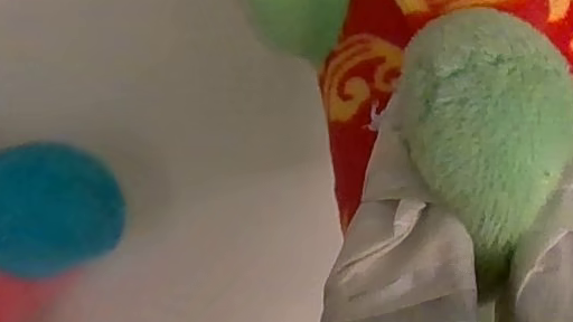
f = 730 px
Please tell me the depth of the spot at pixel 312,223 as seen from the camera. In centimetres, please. 29.7
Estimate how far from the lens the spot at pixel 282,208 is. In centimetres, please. 29.8
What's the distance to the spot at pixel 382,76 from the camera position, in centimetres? 16.5
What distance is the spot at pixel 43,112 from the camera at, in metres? 0.305
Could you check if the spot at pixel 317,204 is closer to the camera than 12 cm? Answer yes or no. No
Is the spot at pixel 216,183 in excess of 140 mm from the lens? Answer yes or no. Yes
